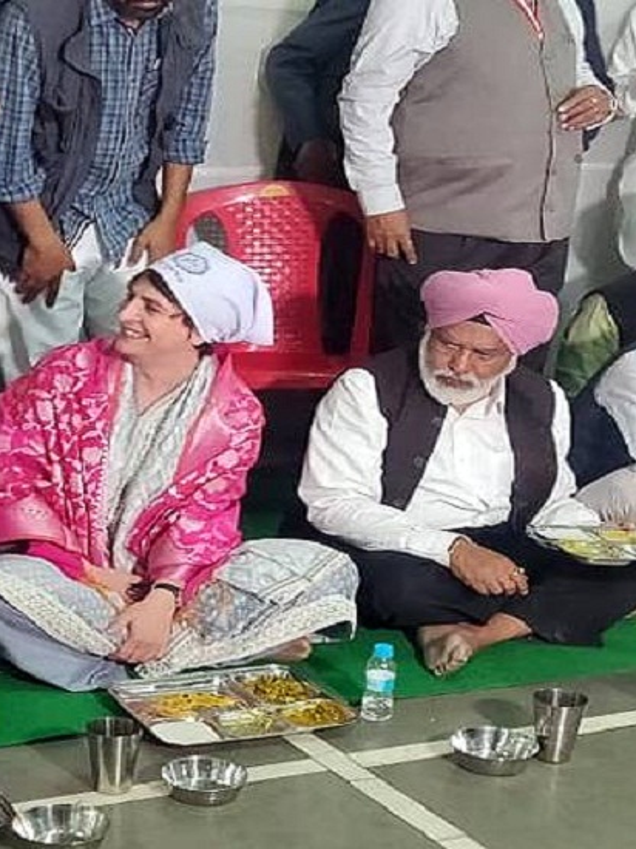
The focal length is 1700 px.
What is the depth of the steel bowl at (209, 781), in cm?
292.2
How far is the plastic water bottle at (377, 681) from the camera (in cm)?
332.2
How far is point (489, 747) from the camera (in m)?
3.133
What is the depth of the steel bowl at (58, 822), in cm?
272.7
